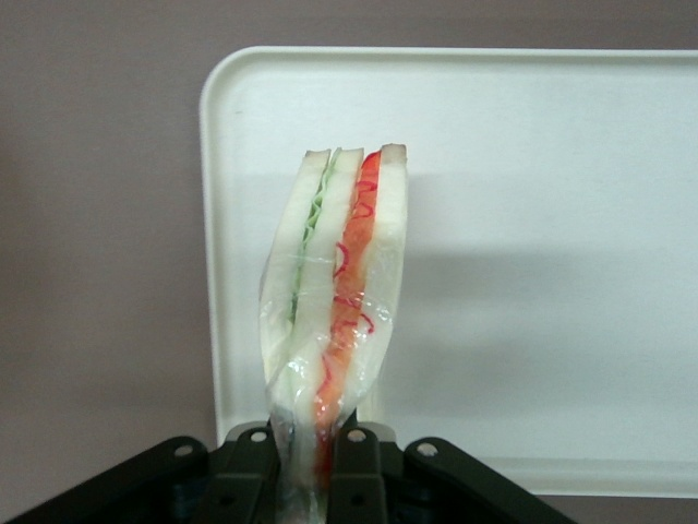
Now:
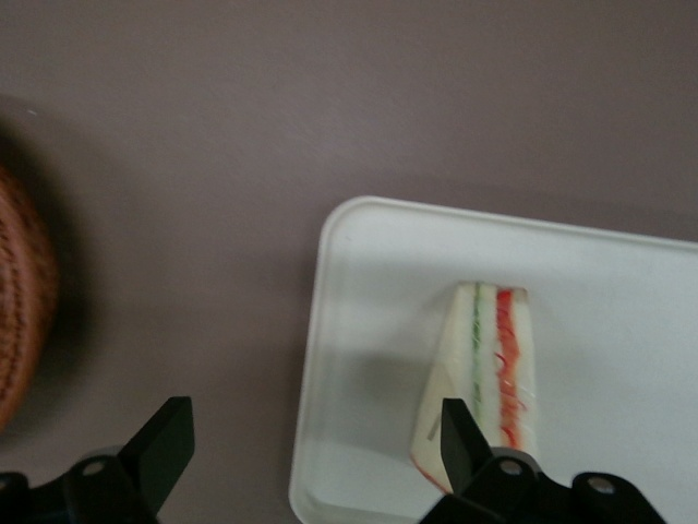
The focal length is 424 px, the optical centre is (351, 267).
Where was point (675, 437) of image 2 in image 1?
[674, 308]
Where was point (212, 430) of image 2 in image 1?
[117, 384]
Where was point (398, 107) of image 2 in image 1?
out of view
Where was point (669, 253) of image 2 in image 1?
[642, 72]
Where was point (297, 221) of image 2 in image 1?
[171, 98]
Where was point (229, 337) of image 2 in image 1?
[115, 264]
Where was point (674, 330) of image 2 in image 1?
[659, 172]
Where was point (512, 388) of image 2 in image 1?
moved
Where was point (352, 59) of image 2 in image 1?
out of view
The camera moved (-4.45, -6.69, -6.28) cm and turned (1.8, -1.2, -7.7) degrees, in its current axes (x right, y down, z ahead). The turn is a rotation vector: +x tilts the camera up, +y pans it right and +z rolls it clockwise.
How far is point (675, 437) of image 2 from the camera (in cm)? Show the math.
Same point in image 1: (674, 308)
Lens distortion: small
Without the rotation = (674, 308) rotated by (-1.8, 1.2, 7.7) degrees = (680, 367)
Disparity in y = 367 - 437 = -70 px
Pixels from centre = 367 - 267 = 100 px
Depth = (focal length × move down - pixels from centre × move ahead) / disparity = (424 × (-6.69) - 100 × (-6.28)) / (-70) = (-2836.56 - (-628)) / (-70) = -2208.56 / (-70) = 31.6 cm
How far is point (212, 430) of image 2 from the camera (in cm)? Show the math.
Same point in image 1: (117, 384)
Lens distortion: small
Without the rotation = (117, 384) rotated by (-1.8, 1.2, 7.7) degrees = (112, 365)
Disparity in x = 112 - 212 = -100 px
Pixels from centre = 112 - 351 = -239 px
Depth = (focal length × move right - pixels from centre × move ahead) / disparity = (424 × (-4.45) - (-239) × (-6.28)) / (-100) = (-1886.8 - 1500.92) / (-100) = -3387.72 / (-100) = 33.9 cm
